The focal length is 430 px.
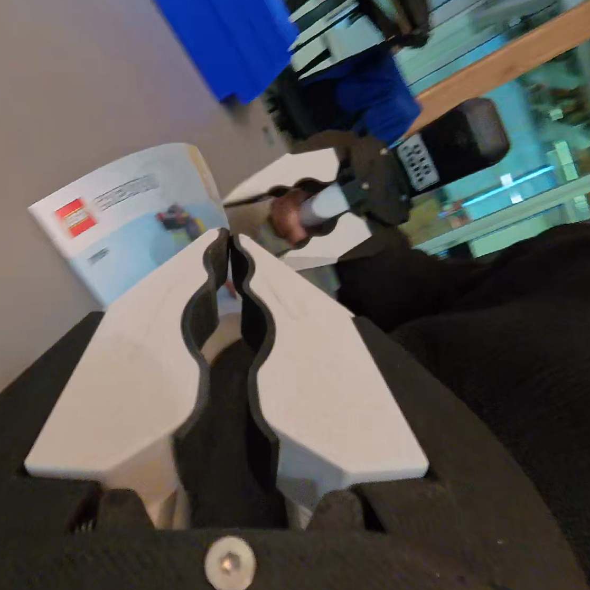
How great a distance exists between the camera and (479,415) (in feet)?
0.96

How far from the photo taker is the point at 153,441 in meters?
0.07

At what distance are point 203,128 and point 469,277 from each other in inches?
12.74

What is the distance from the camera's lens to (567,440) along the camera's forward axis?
25.5 centimetres

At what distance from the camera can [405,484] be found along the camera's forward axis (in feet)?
0.22

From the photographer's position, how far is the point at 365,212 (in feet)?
1.08

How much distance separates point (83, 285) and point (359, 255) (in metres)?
0.19

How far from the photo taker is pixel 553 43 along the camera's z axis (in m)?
2.52

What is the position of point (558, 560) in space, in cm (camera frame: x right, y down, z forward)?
(3.3, 3.4, 6.2)

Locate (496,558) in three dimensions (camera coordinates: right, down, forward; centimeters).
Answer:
(2.5, 3.3, 6.0)

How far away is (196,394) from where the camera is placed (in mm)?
75

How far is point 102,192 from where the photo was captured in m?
0.23

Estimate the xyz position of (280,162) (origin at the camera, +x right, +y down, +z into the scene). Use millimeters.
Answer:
(-11, -91, 286)

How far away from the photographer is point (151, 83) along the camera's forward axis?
34.9 centimetres
